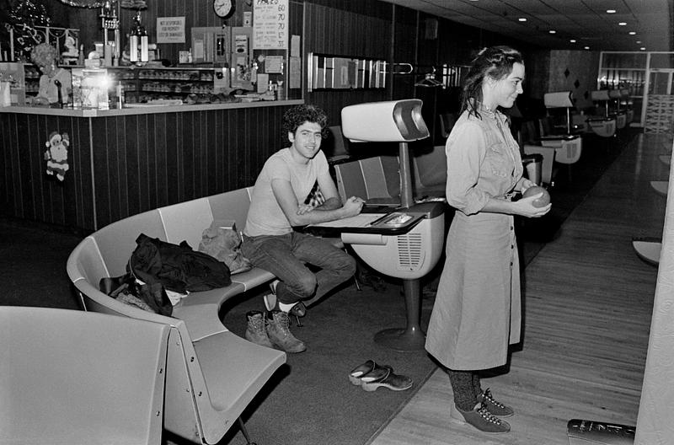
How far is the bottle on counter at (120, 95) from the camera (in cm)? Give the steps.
Edge pixels: (119, 81), (120, 109)
True size ≈ 23.9 cm
Apparent size = √((120 - 119)² + (109 - 81)²) = 28 px
Focal length ≈ 730 px
Depth = focal length · true size / apparent size = 730 · 23.9 / 28 = 623.1 cm
